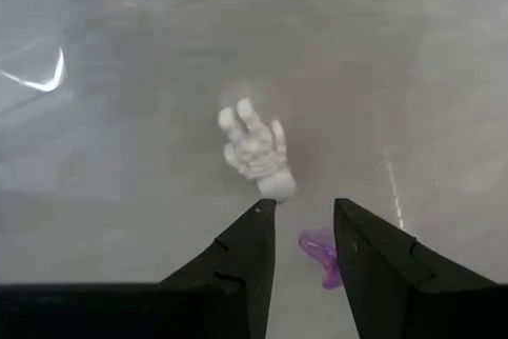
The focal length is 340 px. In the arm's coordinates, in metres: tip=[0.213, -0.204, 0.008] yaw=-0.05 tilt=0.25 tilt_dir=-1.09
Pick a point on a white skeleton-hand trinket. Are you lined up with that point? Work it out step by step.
White skeleton-hand trinket: pixel (255, 153)
Going straight down, the gripper lands at: (297, 185)
Gap right in the picture ≈ -0.016 m
Gap up in the picture ≈ 0.020 m
Picture right, in the arm's axes = (cos(yaw), sin(yaw)) = (cos(-0.05), sin(-0.05)) = (0.999, -0.050)
Picture up, in the arm's axes = (-sin(yaw), cos(yaw)) = (0.050, 0.999)
Move = gap right * picture right + gap up * picture up = -0.016 * (0.999, -0.050) + 0.020 * (0.050, 0.999) = (-0.015, 0.021) m
Target = tip + move = (0.213, -0.204) + (-0.015, 0.021) = (0.198, -0.183) m
Length of the move = sqrt((-0.015)^2 + 0.021^2) = 0.026 m
Lined up (within 0.02 m)? 0.026 >= 0.02, so no
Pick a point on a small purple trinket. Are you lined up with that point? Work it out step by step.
Small purple trinket: pixel (322, 257)
Going straight down, the gripper lands at: (297, 185)
Gap right in the picture ≈ 0.011 m
Gap up in the picture ≈ -0.039 m
Picture right, in the arm's axes = (cos(yaw), sin(yaw)) = (cos(-0.05), sin(-0.05)) = (0.999, -0.050)
Picture up, in the arm's axes = (-sin(yaw), cos(yaw)) = (0.050, 0.999)
Move = gap right * picture right + gap up * picture up = 0.011 * (0.999, -0.050) + (-0.039) * (0.050, 0.999) = (0.009, -0.040) m
Target = tip + move = (0.213, -0.204) + (0.009, -0.040) = (0.222, -0.244) m
Length of the move = sqrt(0.009^2 + (-0.040)^2) = 0.041 m
Lined up (within 0.02 m)? 0.041 >= 0.02, so no
